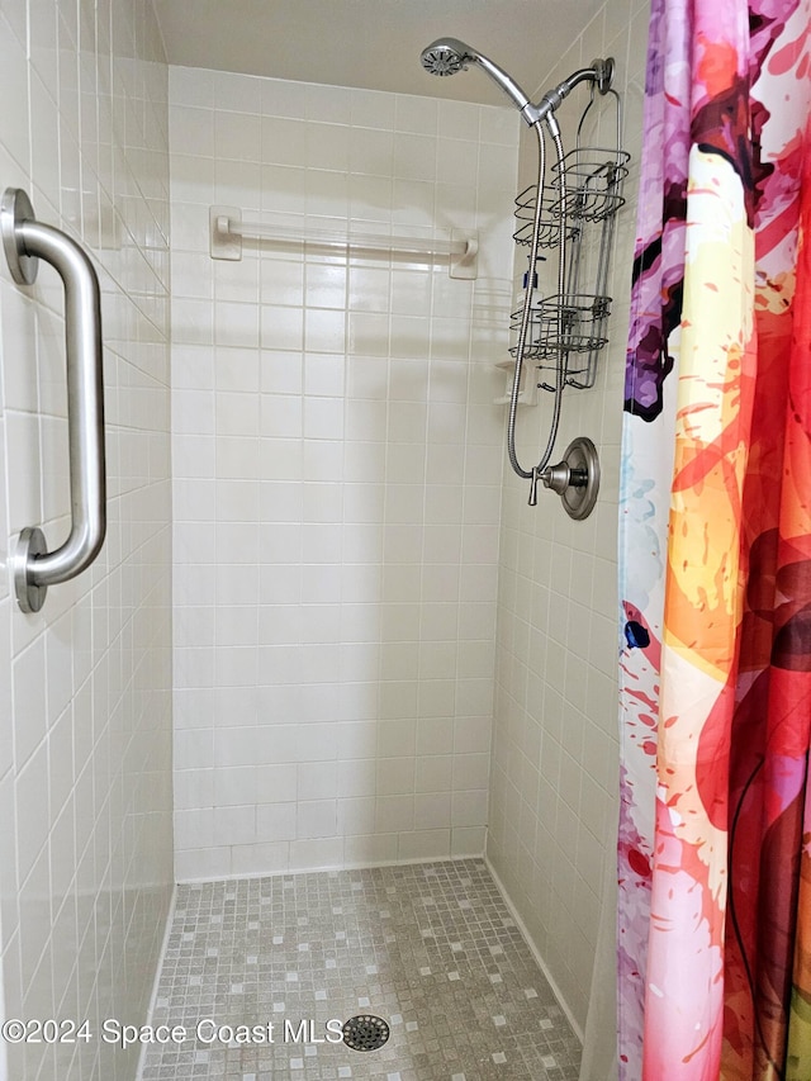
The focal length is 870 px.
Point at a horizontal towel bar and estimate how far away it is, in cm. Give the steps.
Location: (341, 240)
Edge pixels: (212, 230), (478, 252)
Size in pixels = sqrt((478 - 212)^2 + (252 - 230)^2) = 267 px
True size: about 63.1 cm
Depth = focal length * true size / size in pixels = 870 * 63.1 / 267 = 205.6 cm
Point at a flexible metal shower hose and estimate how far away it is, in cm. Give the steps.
Location: (526, 311)
Edge pixels: (534, 493), (553, 128)
Size in pixels = sqrt((553 - 534)^2 + (493 - 128)^2) = 365 px
True size: about 75.0 cm
Depth = focal length * true size / size in pixels = 870 * 75.0 / 365 = 178.8 cm
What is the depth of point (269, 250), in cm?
205.4
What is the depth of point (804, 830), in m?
1.025
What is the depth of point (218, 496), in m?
2.107
